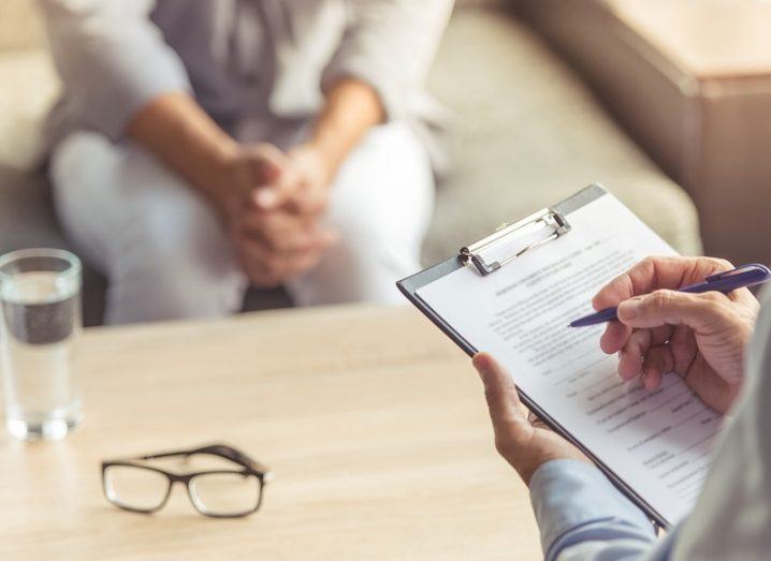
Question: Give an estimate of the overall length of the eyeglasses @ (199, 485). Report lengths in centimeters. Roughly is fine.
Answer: approximately 14cm

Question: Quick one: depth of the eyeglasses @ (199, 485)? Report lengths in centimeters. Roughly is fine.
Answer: approximately 154cm

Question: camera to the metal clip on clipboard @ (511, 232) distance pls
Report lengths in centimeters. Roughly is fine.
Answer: approximately 139cm

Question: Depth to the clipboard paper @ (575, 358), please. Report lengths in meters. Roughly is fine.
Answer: approximately 1.35m

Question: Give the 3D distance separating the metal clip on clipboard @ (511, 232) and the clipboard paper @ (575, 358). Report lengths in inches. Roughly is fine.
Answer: approximately 4in

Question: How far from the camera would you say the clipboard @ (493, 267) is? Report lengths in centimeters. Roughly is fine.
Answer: approximately 136cm

